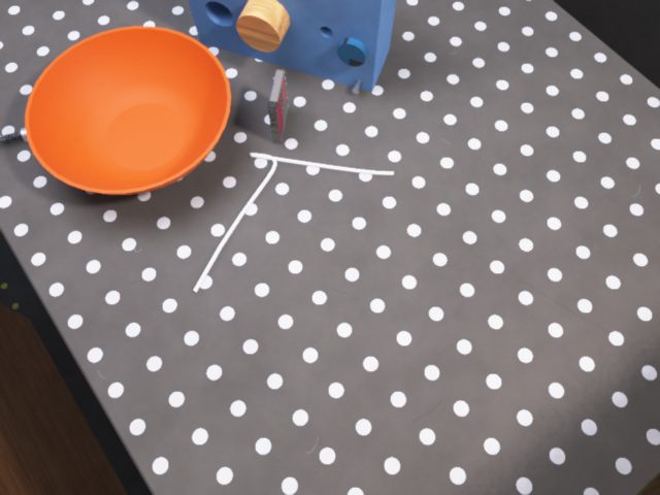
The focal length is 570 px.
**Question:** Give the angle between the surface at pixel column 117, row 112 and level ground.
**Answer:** approximately 8 deg

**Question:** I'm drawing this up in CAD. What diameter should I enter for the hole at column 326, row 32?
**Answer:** approximately 0.012m

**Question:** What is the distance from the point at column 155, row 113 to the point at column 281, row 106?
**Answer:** approximately 0.129m

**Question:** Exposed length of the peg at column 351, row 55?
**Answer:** approximately 0.008m

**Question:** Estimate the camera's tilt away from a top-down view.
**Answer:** approximately 23 deg

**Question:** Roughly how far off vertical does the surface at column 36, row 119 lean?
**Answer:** approximately 24 deg

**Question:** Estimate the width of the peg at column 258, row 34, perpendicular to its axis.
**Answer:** approximately 0.041m

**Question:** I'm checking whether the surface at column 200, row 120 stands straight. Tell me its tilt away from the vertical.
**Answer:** approximately 53 deg

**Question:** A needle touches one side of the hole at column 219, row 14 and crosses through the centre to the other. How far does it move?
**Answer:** approximately 0.029m

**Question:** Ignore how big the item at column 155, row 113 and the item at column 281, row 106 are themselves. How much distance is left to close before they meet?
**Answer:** approximately 0.033m

